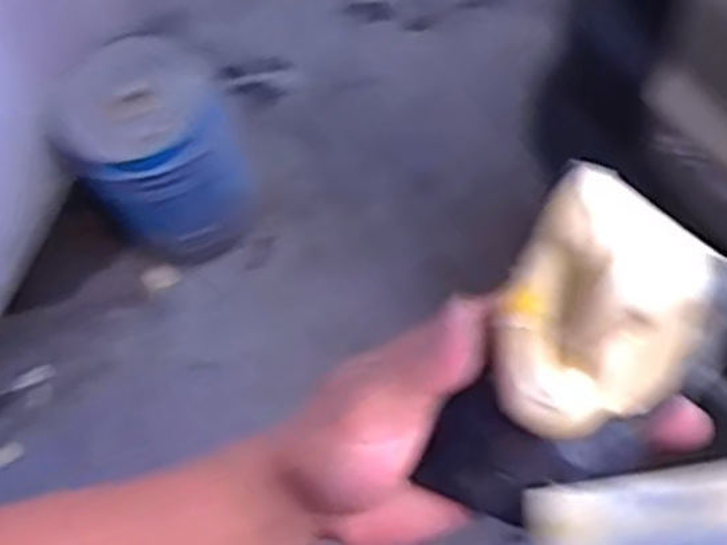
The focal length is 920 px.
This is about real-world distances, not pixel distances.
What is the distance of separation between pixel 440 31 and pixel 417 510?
1.624 m

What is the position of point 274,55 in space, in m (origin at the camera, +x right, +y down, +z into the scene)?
(-0.184, -0.452, 1.932)

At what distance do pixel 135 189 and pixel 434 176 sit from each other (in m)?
0.526

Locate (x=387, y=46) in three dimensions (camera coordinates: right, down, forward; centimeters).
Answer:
(5.0, -46.8, 190.6)

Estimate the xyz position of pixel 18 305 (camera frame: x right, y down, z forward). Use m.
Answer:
(-0.618, 0.059, 1.682)

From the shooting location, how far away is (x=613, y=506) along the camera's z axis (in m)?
0.320

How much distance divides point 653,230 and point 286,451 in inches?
6.37

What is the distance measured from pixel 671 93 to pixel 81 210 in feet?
3.714

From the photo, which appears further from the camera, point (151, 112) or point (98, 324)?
point (98, 324)

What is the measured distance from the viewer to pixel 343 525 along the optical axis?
36.2 cm

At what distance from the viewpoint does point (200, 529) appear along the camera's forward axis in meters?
0.376

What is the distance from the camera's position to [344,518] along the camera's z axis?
36.0cm

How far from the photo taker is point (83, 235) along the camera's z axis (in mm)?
1651

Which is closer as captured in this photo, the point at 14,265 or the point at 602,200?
the point at 602,200

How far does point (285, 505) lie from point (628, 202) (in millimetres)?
181

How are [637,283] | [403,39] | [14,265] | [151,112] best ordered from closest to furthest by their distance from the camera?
[637,283] → [151,112] → [14,265] → [403,39]

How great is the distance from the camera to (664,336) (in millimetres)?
303

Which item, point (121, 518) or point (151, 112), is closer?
point (121, 518)

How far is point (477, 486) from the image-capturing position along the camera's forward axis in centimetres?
34.3

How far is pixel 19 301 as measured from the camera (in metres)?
1.682

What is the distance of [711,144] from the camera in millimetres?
788

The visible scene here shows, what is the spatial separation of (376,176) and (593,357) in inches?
55.20

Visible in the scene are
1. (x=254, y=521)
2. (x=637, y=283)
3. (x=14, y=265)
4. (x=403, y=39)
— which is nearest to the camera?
(x=637, y=283)
